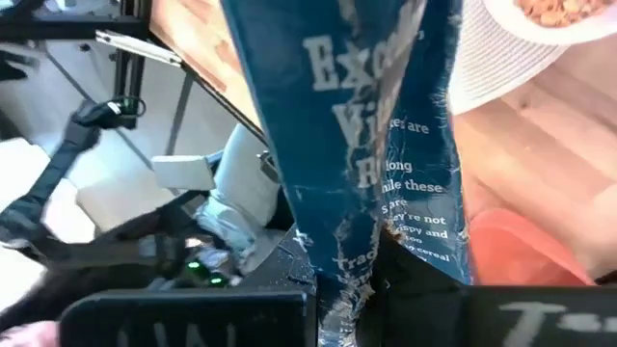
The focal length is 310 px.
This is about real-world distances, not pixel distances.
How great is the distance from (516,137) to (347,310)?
388 millimetres

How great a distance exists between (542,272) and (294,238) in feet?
1.557

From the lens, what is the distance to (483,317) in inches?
1.42

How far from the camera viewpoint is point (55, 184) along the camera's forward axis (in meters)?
0.614

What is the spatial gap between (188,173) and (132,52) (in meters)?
0.327

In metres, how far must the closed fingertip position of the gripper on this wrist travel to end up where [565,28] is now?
0.343

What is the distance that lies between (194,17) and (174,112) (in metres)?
1.480

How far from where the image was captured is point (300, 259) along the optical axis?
0.069 m

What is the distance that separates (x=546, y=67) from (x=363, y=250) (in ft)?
1.249

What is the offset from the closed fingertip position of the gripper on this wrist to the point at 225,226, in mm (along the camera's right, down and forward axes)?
(-248, 131, 789)

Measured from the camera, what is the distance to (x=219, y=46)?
22.65 inches

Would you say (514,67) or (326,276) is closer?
(326,276)

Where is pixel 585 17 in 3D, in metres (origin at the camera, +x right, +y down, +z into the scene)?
(0.262, -0.149, 0.295)

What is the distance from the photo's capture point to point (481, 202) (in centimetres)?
41.8

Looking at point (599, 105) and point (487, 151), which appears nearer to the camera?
point (599, 105)

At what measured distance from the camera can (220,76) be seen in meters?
0.601

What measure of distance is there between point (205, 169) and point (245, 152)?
11.6 centimetres

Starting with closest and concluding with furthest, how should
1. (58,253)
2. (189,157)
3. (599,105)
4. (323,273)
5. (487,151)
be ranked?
1. (323,273)
2. (599,105)
3. (487,151)
4. (58,253)
5. (189,157)

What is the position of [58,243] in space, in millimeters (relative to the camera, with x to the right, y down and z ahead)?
(-493, 135, 613)

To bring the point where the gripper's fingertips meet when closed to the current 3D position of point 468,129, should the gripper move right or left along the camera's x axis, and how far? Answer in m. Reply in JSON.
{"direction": "right", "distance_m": 0.192}

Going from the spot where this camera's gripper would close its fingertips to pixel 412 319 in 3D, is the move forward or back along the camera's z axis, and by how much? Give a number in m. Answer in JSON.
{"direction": "back", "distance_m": 0.060}

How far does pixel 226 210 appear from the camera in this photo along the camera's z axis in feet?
3.023

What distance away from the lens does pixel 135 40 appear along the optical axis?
25.03 inches

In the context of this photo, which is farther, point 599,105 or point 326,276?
point 599,105

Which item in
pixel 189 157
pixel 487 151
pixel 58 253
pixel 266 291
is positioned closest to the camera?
pixel 266 291

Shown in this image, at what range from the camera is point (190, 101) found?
71.15 inches

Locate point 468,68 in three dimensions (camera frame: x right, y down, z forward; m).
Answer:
(0.190, -0.126, 0.370)
